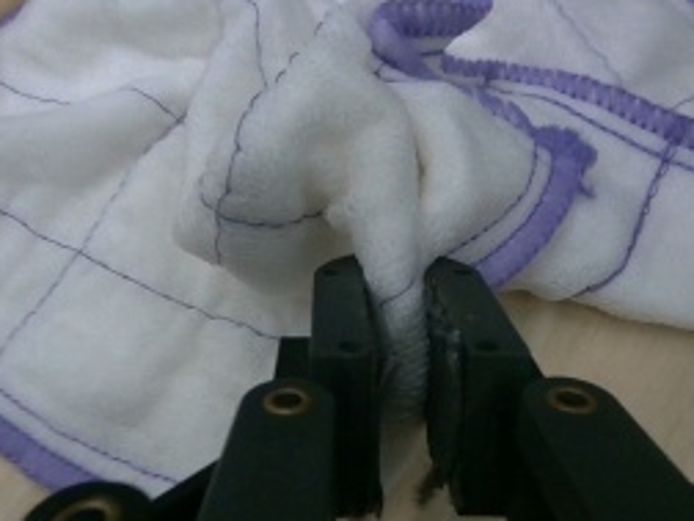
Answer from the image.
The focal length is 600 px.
**How far away from the viewer does the surface at (373, 296) sit? Use centimeters. Round it. Digits only.**
9

**Determine whether the surface at (301, 78) is positioned farther from the camera than the surface at (177, 403). Reply YES or NO.**
NO.

**depth of the surface at (593, 249)
Use centimeters. Round it. Digits only.**
12

**distance from camera to the surface at (422, 28)? Use centimeters. Round it. Digits only.**
10

